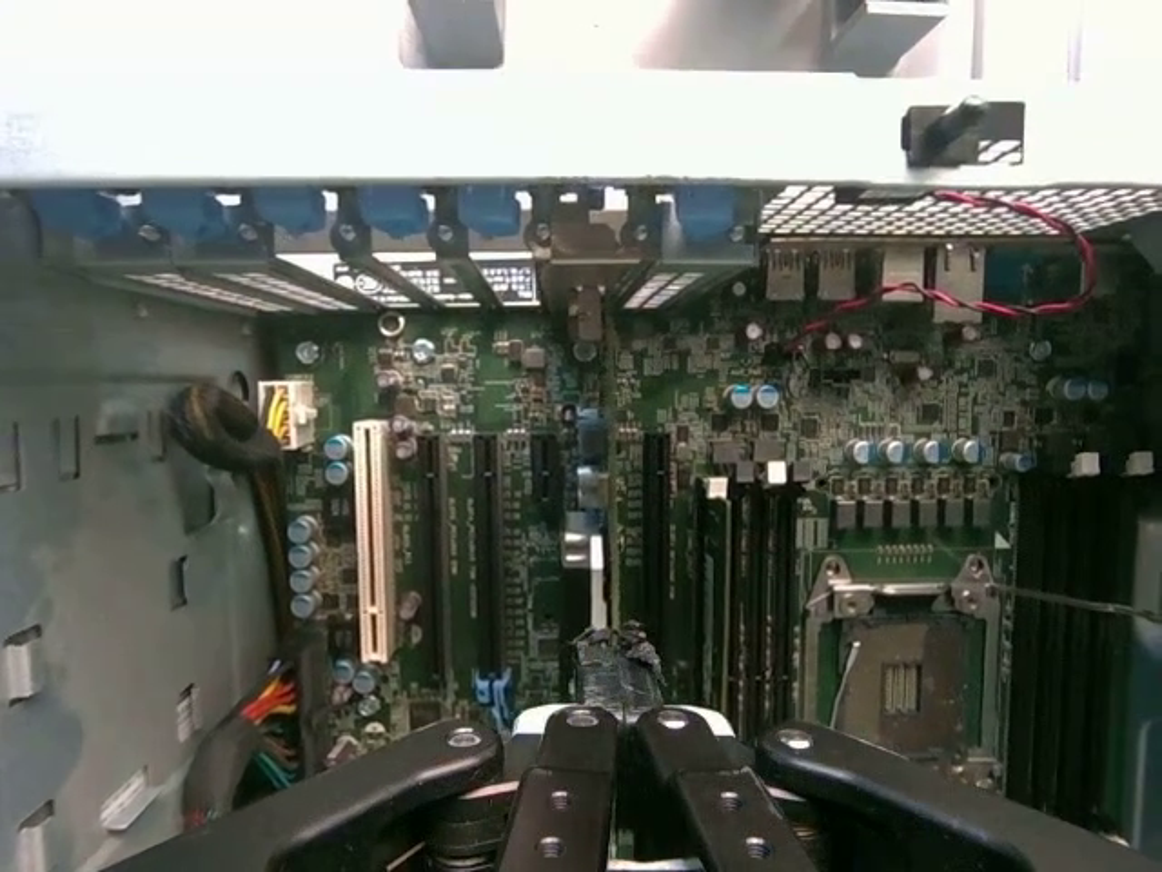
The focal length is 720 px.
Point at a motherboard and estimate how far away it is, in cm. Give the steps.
Position in the image: (719, 476)
Edge pixels: (290, 515), (1018, 520)
Span in the image = sqrt((1018 - 290)^2 + (520 - 515)^2) = 728 px
Physical span: about 27.3 cm
Distance from the camera = focal length * physical span / span in the image = 720 * 27.3 / 728 = 27.0 cm
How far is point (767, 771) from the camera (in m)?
0.097
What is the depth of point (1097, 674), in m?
0.275
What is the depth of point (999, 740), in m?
0.276
